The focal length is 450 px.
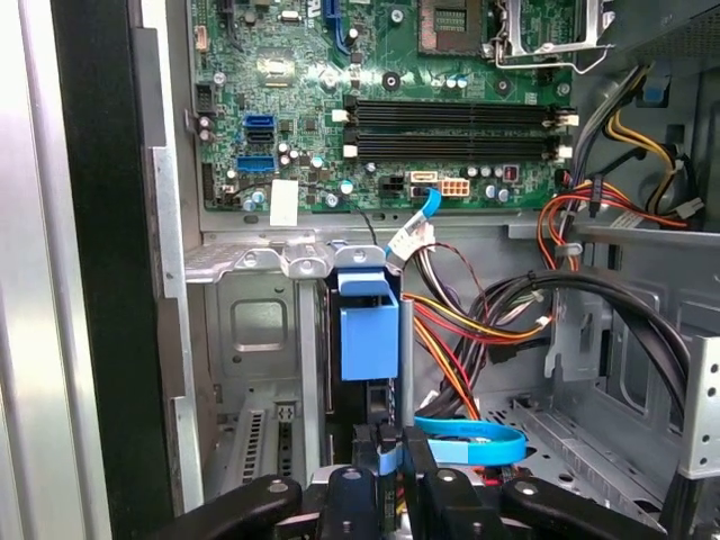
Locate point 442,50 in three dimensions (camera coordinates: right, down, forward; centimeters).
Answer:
(5.2, -14.4, 28.1)

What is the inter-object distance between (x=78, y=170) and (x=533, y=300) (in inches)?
12.15

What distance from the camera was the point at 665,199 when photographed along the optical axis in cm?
32.9

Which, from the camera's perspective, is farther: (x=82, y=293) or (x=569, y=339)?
(x=569, y=339)

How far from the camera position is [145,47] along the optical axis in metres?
0.12

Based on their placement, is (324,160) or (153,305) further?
(324,160)

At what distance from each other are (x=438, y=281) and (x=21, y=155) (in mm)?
224

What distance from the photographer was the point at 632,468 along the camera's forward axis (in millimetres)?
259

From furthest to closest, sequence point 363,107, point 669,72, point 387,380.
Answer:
point 669,72 > point 363,107 > point 387,380

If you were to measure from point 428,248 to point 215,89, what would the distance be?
0.538 ft

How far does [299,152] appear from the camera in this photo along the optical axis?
0.28 metres

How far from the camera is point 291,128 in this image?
0.902 feet

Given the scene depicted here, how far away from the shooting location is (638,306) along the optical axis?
0.760ft

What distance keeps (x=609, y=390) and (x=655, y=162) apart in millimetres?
176

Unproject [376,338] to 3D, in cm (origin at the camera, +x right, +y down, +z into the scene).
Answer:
(0.6, 2.2, 15.7)

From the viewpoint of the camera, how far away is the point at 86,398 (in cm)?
13.0

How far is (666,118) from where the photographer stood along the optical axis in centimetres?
32.4

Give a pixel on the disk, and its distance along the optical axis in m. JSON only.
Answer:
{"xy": [368, 339], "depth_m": 0.157}
